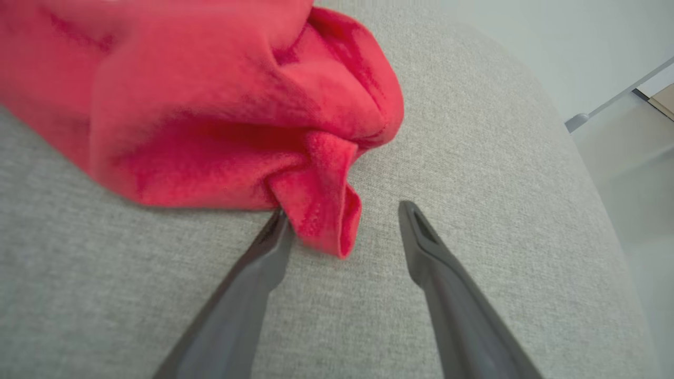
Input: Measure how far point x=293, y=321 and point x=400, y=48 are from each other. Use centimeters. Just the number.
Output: 20.1
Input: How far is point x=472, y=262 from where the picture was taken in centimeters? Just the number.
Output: 13.2
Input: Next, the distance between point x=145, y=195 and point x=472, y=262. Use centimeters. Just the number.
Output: 14.6
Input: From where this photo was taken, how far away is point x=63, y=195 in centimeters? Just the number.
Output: 8.1
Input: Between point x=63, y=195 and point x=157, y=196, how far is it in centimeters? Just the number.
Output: 2.9
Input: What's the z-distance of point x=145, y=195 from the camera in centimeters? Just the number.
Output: 8.7
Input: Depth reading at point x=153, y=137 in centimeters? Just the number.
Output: 7.9
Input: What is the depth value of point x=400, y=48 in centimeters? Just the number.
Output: 20.0
